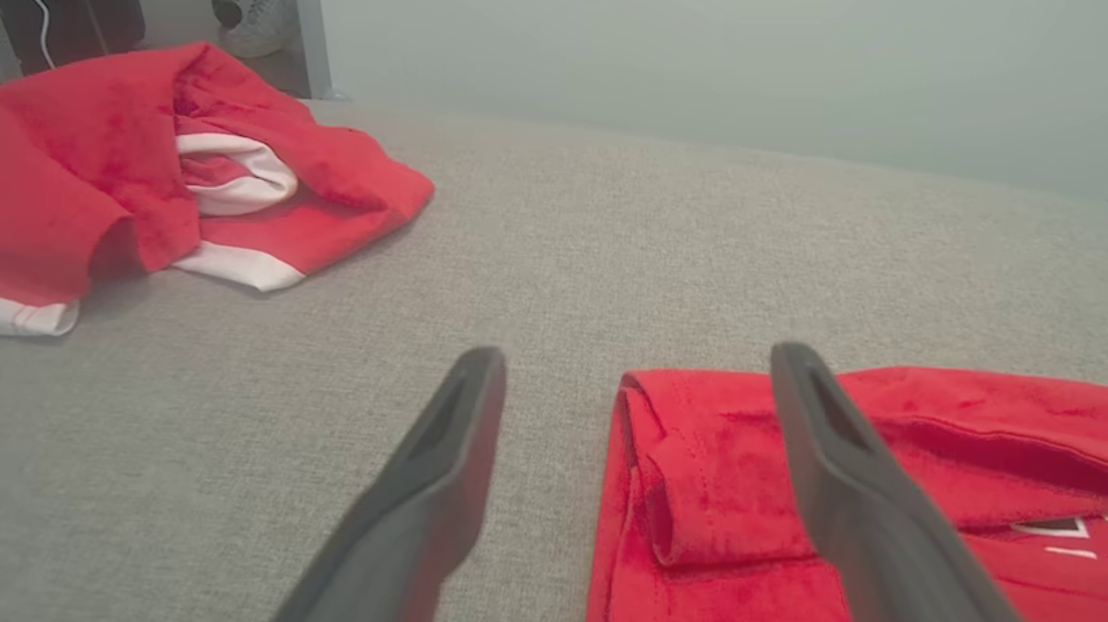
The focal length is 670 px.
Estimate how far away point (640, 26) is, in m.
0.738
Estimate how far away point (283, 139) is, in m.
0.315
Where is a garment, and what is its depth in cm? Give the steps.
Location: (151, 165)
Edge pixels: (151, 52), (196, 271)
Size in pixels = √((196 − 151)² + (271 − 52)²) = 224 px
True size ≈ 10.0 cm
Distance from the camera = focal length × true size ÷ size in pixels = 670 × 10.0 ÷ 224 = 29.9 cm
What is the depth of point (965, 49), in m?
0.731
